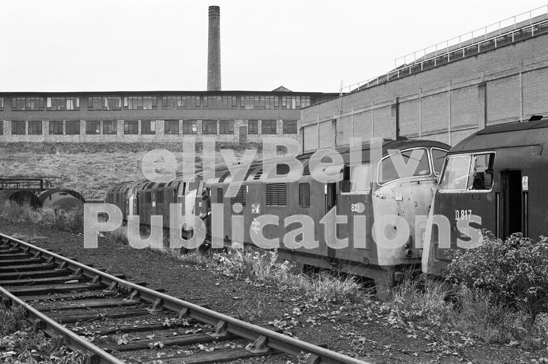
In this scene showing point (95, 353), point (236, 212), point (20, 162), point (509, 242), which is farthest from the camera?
point (20, 162)

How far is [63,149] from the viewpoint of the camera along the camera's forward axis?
72625 millimetres

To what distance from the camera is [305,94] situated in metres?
72.8

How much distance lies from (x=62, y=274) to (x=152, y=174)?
145ft

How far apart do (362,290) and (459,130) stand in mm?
29370

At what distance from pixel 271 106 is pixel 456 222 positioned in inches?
2531

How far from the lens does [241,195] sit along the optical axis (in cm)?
1695

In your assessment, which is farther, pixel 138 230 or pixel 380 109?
pixel 380 109

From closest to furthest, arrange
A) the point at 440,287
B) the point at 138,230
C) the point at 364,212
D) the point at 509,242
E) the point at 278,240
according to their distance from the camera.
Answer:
the point at 509,242
the point at 440,287
the point at 364,212
the point at 278,240
the point at 138,230

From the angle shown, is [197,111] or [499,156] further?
[197,111]

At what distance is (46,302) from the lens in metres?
9.30

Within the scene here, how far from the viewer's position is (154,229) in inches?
1052

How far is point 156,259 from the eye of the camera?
15.4 m

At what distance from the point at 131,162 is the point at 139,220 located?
1562 inches

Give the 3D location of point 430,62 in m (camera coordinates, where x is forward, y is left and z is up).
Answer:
(45.03, -12.15, 9.22)

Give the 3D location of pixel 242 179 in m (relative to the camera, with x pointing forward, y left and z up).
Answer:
(16.94, 0.92, 0.07)

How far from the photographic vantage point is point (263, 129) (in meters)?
72.7

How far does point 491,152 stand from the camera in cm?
892

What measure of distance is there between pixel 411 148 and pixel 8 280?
8.14 metres

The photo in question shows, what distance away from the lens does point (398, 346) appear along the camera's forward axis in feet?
22.4

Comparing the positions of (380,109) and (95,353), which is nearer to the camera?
(95,353)

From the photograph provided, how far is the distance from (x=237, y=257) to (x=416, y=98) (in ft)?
107

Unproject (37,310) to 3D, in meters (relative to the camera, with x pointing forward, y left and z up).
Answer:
(8.49, 3.45, -1.87)
